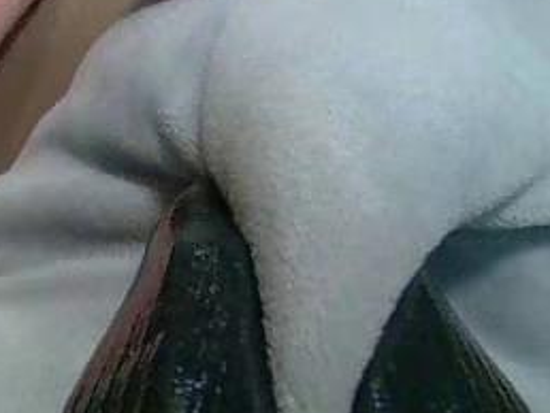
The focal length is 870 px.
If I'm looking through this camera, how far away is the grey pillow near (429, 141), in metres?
Depth: 0.083 metres.

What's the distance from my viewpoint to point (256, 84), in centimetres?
9.0 centimetres or so.

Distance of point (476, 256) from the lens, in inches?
Close to 3.8 inches.

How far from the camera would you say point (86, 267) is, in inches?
That's 4.5 inches.

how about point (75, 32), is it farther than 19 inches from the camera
Yes.

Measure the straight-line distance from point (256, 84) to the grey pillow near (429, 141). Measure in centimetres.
About 1.9 centimetres apart.

